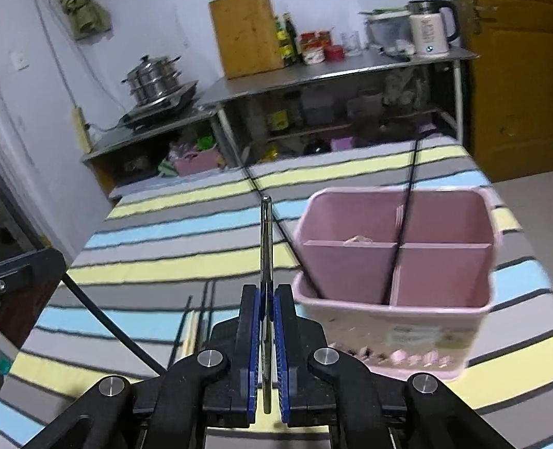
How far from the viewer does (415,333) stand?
20.2 cm

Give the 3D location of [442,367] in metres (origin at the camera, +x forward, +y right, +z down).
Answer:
(0.226, 0.143, 0.123)

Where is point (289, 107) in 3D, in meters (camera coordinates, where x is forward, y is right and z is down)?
(1.504, 0.069, -0.576)

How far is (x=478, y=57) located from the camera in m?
1.031

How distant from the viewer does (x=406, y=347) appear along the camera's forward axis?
0.219 meters

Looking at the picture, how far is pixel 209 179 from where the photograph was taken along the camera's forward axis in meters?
0.665

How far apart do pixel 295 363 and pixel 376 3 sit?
1689mm

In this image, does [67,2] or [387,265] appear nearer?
[387,265]

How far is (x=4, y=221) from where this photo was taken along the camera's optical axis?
187.6 cm

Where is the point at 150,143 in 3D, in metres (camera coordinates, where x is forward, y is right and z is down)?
(1.470, -0.628, -0.407)

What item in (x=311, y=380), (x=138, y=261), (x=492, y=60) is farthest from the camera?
(x=492, y=60)

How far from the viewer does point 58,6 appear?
1069 millimetres

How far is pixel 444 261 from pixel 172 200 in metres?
0.547

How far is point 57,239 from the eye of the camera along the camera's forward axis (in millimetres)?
1235

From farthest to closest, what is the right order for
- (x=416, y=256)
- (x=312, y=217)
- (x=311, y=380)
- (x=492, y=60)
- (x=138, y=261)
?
(x=492, y=60) > (x=138, y=261) > (x=312, y=217) > (x=416, y=256) > (x=311, y=380)

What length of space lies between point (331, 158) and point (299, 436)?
488 mm

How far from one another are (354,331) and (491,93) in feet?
4.794

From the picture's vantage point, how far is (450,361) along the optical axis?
0.710 feet

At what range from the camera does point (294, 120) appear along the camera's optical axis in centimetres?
154.4

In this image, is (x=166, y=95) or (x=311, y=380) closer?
(x=311, y=380)

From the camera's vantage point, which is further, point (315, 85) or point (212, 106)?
point (315, 85)

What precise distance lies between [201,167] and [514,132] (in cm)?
155.4

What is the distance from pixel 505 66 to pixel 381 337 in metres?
1.499
